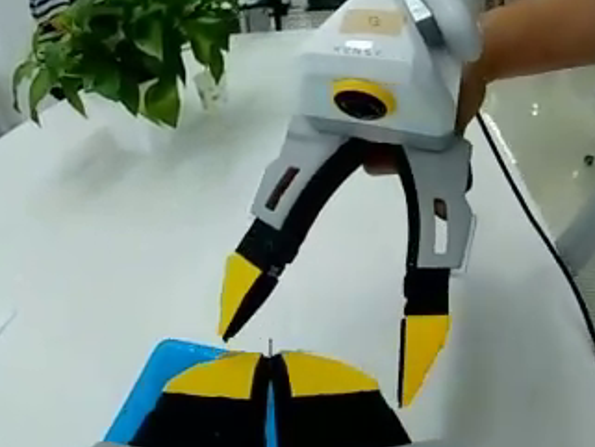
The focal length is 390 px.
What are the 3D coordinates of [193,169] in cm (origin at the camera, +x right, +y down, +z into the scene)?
(-15.8, -8.1, 57.9)

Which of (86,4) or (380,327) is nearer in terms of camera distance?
(380,327)

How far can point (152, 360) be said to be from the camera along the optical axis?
0.808ft

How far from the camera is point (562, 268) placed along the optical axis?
0.342 metres

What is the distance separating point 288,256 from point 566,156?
2597 millimetres

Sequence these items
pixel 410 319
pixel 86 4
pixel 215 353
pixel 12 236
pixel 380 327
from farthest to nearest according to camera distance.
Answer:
pixel 86 4 > pixel 12 236 > pixel 380 327 > pixel 215 353 > pixel 410 319

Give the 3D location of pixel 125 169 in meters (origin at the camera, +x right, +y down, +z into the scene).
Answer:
(-0.284, -0.084, 0.598)

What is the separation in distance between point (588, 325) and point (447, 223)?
0.249 m

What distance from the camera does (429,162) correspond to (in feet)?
0.604

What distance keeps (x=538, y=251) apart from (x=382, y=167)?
0.270 metres

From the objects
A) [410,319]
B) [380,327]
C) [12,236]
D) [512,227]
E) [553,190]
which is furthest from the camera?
[553,190]

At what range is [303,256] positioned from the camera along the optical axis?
40.5 centimetres

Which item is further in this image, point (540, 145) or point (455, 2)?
point (540, 145)

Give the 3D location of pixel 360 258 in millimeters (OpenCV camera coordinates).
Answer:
(64, 36, 396)

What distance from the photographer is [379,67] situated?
13.5cm

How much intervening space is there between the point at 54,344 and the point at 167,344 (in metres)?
0.154

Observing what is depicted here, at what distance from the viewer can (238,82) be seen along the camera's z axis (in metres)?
0.961

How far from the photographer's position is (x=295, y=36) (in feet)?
4.812

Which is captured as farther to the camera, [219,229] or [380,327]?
[219,229]

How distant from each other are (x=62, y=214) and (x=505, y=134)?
104.54 inches

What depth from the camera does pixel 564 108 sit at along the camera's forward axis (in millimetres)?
2688

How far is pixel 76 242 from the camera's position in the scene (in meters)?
0.446

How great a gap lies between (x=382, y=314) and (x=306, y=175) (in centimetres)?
18.2
